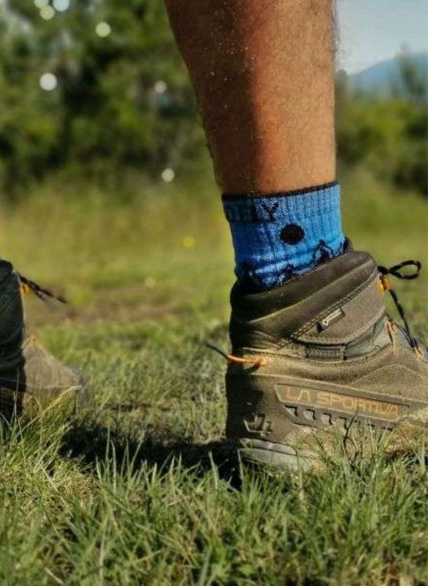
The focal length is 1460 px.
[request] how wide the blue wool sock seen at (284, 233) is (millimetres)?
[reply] 87 millimeters
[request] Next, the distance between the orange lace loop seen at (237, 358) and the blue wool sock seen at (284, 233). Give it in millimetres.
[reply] 105 millimeters
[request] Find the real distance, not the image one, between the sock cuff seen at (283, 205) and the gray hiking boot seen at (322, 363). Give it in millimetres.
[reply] 130 millimeters
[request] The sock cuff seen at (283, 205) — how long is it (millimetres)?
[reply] 89 millimeters
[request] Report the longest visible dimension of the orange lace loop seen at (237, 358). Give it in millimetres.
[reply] 48 millimeters
